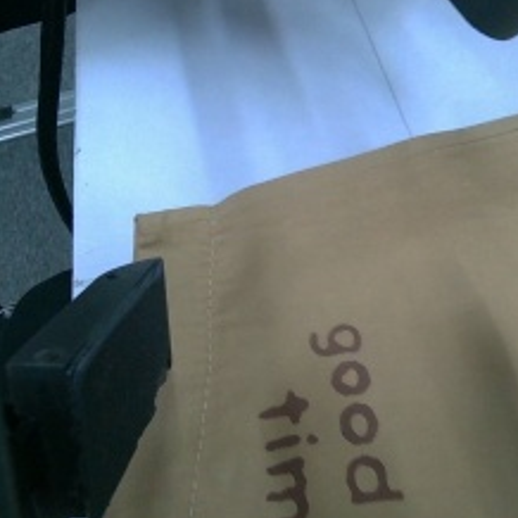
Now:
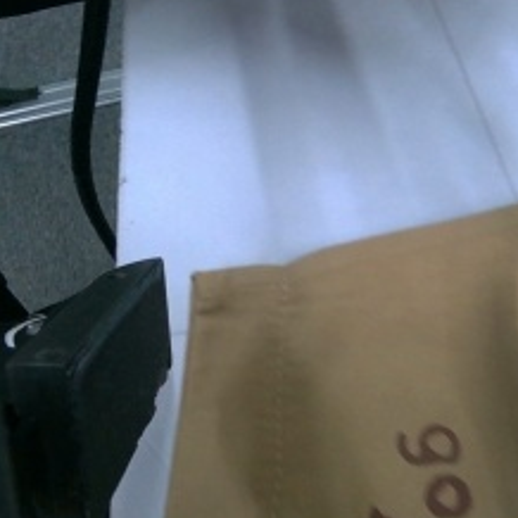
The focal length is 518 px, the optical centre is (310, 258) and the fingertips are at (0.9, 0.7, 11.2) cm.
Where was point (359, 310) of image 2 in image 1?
[277, 235]
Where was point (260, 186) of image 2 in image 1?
[196, 143]
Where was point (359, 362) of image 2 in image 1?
[277, 278]
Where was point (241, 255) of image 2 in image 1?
[177, 200]
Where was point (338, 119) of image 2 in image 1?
[263, 84]
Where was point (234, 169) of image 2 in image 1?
[173, 132]
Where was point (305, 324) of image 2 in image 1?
[231, 250]
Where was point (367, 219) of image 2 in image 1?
[284, 162]
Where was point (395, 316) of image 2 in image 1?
[306, 239]
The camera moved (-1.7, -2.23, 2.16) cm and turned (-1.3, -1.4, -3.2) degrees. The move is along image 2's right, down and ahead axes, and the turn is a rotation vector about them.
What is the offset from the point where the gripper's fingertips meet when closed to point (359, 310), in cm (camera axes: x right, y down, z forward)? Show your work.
Same point in image 1: (277, 235)
Lens distortion: small
Without the rotation = (277, 235) rotated by (1.3, 1.4, 3.2) degrees = (291, 222)
Parallax in y = 222 - 310 = -88 px
Pixels from centre = 222 - 258 = -36 px
Depth = (focal length × move down - pixels from centre × move ahead) / parallax = (518 × (-2.23) - (-36) × 2.16) / (-88) = (-1155.14 - (-77.76)) / (-88) = -1077.38 / (-88) = 12.2 cm
Right of the camera = (x - centre x) × depth / focal length = (359 - 310) × 12.2 / 518 = 1.2 cm
Down from the camera = (y - centre y) × depth / focal length = (310 - 258) × 12.2 / 518 = 1.2 cm
From the fingertips = (right, down, depth) - fingertips = (1.2, 1.2, 12.2) - (0.9, 0.7, 11.2) = (0.3, 0.5, 1.0) cm
Would the fingertips close on that exact spot? maybe
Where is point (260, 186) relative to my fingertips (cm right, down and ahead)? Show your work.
Same point in image 1: (196, 143)
Lens distortion: small
Without the rotation = (196, 143) rotated by (1.3, 1.4, 3.2) degrees = (216, 125)
Parallax in y = 125 - 186 = -61 px
Pixels from centre = 125 - 258 = -133 px
Depth = (focal length × move down - pixels from centre × move ahead) / parallax = (518 × (-2.23) - (-133) × 2.16) / (-61) = (-1155.14 - (-287.28)) / (-61) = -867.86 / (-61) = 14.2 cm
Right of the camera = (x - centre x) × depth / focal length = (260 - 310) × 14.2 / 518 = -1.4 cm
Down from the camera = (y - centre y) × depth / focal length = (186 - 258) × 14.2 / 518 = -2.0 cm
From the fingertips = (right, down, depth) - fingertips = (-1.4, -2.0, 14.2) - (0.9, 0.7, 11.2) = (-2.3, -2.7, 3.0) cm
Would the fingertips close on that exact spot? no
